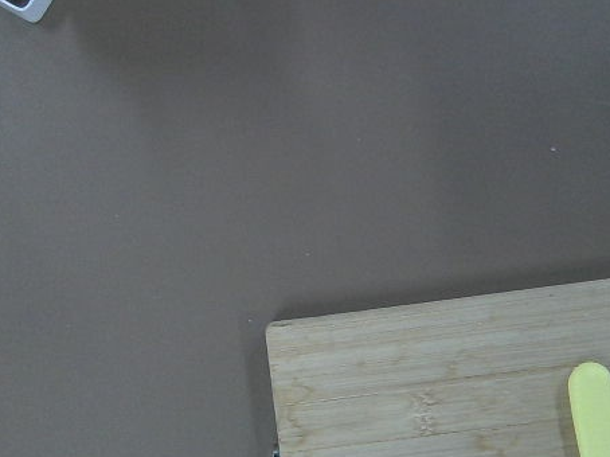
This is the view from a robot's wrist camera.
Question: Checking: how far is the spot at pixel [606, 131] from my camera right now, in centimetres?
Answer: 33.0 centimetres.

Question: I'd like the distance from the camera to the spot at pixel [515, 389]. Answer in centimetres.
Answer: 29.8 centimetres.

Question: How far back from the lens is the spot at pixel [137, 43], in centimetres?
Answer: 33.9 centimetres.

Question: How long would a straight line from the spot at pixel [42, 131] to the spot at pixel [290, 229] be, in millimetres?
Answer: 141 millimetres.

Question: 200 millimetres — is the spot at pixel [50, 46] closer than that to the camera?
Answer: No.

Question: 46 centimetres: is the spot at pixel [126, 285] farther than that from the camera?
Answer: No.

